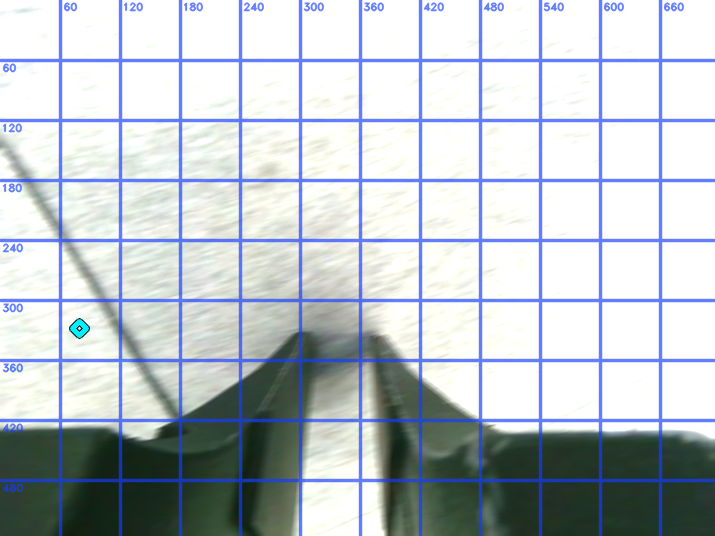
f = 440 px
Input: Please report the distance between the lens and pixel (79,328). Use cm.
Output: 13.1
